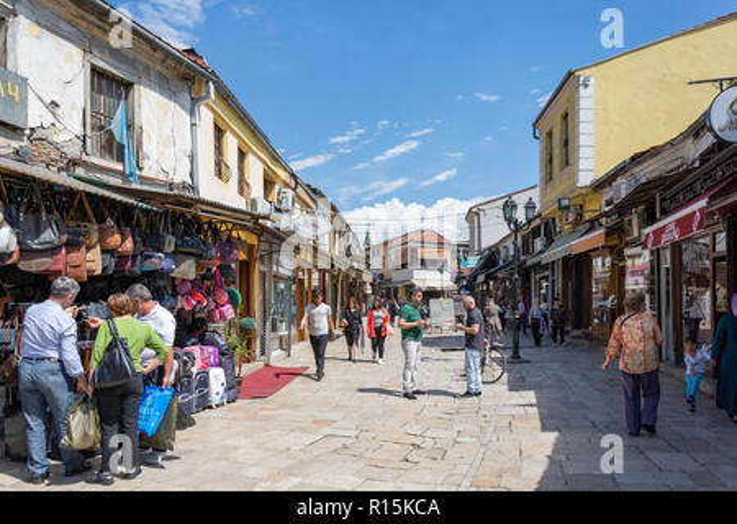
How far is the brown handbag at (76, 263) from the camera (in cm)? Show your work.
Opposite edges: (77, 245), (79, 282)
True size ≈ 37.8 cm
Size in the image = sqrt((79 - 77)^2 + (282 - 245)^2) = 37 px
Focal length ≈ 580 px
Depth = focal length * true size / size in the image = 580 * 37.8 / 37 = 592.5 cm
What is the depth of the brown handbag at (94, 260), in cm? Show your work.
Opposite edges: (95, 245), (96, 275)
True size ≈ 32.2 cm
Size in the image = sqrt((96 - 95)^2 + (275 - 245)^2) = 30 px
Depth = focal length * true size / size in the image = 580 * 32.2 / 30 = 622.5 cm
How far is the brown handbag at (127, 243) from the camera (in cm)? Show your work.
Opposite edges: (129, 227), (124, 255)
True size ≈ 33.3 cm
Size in the image = sqrt((129 - 124)^2 + (255 - 227)^2) = 28 px
Depth = focal length * true size / size in the image = 580 * 33.3 / 28 = 689.8 cm
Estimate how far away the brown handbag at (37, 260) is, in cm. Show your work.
Opposite edges: (17, 263), (52, 263)
True size ≈ 34.0 cm
Size in the image = 52 - 17 = 35 px
Depth = focal length * true size / size in the image = 580 * 34.0 / 35 = 563.4 cm
